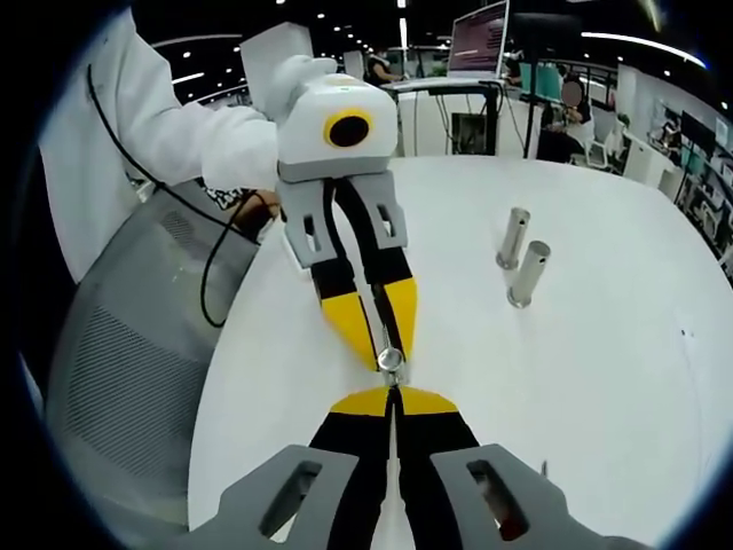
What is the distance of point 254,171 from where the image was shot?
7.47 inches

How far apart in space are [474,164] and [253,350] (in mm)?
492

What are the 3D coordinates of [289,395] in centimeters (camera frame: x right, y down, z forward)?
(-7.7, 9.6, 17.5)

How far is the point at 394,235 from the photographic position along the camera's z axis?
0.511 feet

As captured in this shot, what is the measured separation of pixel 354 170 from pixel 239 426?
227 millimetres

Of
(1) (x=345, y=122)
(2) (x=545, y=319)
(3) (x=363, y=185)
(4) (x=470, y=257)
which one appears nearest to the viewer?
(1) (x=345, y=122)

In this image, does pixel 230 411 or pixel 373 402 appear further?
pixel 230 411

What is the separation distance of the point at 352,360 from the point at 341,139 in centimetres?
16.4

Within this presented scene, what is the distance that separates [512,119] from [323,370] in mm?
2091

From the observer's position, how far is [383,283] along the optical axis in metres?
0.142

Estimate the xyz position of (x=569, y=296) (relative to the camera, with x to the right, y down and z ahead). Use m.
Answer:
(0.198, 0.017, 0.200)

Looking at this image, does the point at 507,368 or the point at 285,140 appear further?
the point at 507,368

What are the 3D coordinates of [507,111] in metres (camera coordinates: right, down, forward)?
(0.981, -1.313, 1.360)

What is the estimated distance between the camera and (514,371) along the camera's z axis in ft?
0.538

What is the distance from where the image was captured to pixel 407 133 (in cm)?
176.9

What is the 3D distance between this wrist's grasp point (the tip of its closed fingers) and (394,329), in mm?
36

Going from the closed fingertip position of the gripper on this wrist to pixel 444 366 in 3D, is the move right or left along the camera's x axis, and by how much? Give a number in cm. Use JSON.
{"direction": "right", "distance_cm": 4.6}

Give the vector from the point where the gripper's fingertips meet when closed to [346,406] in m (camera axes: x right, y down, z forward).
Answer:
(-0.018, -0.012, -0.040)

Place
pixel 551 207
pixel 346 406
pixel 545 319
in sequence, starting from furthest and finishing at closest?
1. pixel 551 207
2. pixel 545 319
3. pixel 346 406

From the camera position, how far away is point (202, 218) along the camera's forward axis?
0.249 metres

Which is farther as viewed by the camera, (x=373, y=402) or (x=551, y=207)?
(x=551, y=207)

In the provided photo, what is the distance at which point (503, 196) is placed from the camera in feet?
1.104

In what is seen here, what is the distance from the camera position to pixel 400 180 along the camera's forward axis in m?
0.402

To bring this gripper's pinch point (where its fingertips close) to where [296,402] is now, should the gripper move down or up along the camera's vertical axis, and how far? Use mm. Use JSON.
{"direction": "down", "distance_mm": 38}

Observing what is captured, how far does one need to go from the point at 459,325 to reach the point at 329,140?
0.174m

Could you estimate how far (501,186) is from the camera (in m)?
0.359
